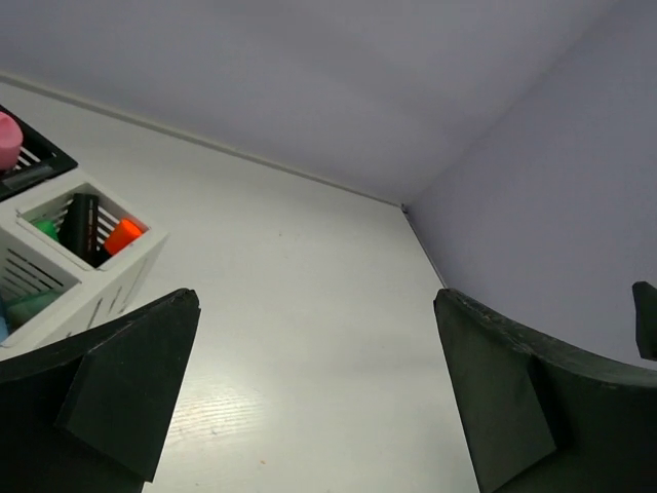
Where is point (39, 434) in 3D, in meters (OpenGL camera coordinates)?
(-0.052, -0.033, -0.071)

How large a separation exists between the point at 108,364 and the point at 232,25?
27.07 inches

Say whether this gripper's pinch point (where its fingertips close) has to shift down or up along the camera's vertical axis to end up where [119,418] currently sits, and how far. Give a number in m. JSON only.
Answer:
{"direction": "down", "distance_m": 0.024}

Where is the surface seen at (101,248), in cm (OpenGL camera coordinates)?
(-22.0, 0.4, -38.1)

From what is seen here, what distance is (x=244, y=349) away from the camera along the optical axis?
52.0 cm

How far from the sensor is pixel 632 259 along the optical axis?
73.8cm

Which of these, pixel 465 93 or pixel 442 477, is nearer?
pixel 442 477

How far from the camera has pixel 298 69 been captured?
0.743m

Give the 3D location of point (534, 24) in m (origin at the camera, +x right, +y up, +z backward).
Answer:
(0.414, 0.465, -0.810)

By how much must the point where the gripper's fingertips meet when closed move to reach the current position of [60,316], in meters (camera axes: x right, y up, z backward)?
(-0.190, -0.030, -0.138)

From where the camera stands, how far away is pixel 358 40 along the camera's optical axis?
0.732m

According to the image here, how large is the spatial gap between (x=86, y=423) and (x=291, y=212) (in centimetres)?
70.0

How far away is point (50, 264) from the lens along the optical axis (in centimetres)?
31.0

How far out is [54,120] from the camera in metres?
0.570

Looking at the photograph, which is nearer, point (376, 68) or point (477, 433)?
point (477, 433)

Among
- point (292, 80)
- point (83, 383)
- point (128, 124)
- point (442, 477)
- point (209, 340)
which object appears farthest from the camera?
point (292, 80)

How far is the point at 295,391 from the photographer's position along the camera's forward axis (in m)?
0.526

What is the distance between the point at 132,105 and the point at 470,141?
0.785 metres

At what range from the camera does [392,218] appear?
1.027 m

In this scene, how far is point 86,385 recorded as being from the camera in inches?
3.31

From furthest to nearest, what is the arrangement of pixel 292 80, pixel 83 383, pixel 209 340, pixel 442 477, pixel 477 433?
pixel 292 80 → pixel 442 477 → pixel 209 340 → pixel 477 433 → pixel 83 383

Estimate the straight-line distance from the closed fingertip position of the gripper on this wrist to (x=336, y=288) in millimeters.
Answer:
563

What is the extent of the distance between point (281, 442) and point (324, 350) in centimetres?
15.9

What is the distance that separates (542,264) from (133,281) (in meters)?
0.803

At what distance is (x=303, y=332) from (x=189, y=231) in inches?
8.83

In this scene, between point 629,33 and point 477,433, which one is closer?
point 477,433

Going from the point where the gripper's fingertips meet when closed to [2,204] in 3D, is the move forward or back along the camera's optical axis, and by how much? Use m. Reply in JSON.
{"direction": "forward", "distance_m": 0.164}
